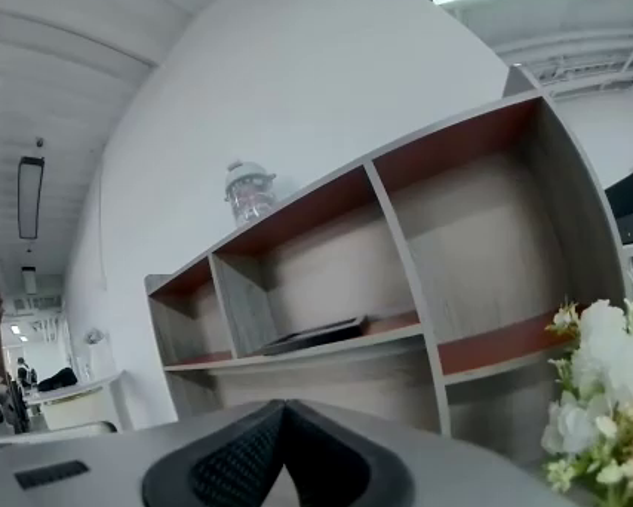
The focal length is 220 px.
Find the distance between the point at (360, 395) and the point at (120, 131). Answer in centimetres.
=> 194 cm.
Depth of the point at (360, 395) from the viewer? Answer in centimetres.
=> 36 cm.
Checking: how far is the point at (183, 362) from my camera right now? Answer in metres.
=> 0.44 m.
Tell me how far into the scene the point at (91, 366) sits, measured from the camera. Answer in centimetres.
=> 86 cm.
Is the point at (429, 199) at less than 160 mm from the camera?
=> Nope.
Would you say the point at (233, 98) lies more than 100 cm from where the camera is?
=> Nope.
